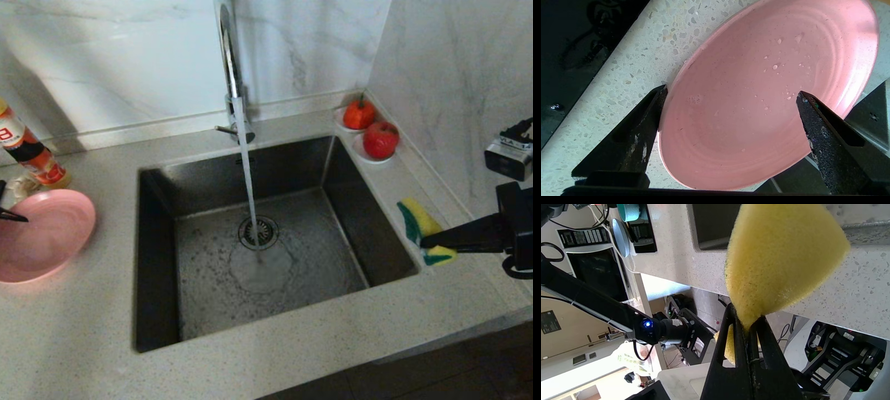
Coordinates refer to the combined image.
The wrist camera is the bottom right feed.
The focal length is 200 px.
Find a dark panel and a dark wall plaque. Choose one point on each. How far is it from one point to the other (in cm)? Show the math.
Dark panel: at (583, 235), depth ~ 114.5 cm
Dark wall plaque: at (547, 321), depth ~ 273.2 cm
Difference across the image ~ 171.7 cm
Depth difference = 273.2 - 114.5 = 158.7 cm
Distance = sqrt(difference across the image**2 + depth difference**2) = sqrt(171.7**2 + 158.7**2) = 233.8 cm
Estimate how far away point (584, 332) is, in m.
3.05
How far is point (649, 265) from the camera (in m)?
0.89
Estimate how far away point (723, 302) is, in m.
2.08
